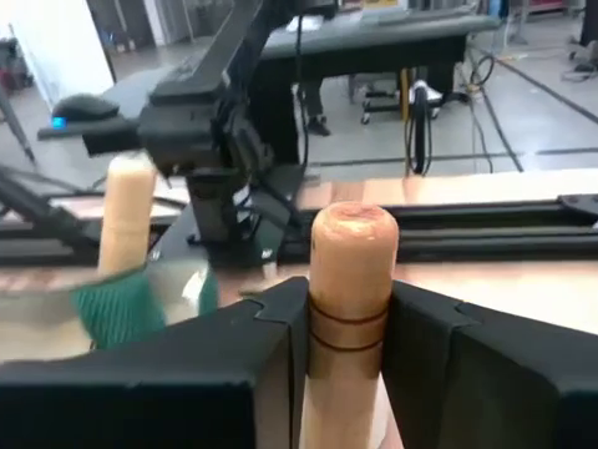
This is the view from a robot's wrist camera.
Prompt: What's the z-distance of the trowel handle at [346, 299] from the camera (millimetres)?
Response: That's 82 mm.

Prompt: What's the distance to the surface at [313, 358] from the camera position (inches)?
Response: Maybe 3.5 in.

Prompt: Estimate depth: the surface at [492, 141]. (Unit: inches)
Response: Its depth is about 113.8 in.

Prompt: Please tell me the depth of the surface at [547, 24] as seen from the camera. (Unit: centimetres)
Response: Estimated at 498.4 cm.

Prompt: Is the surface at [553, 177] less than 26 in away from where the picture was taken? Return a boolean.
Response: True

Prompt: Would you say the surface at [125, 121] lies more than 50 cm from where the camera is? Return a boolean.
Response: True

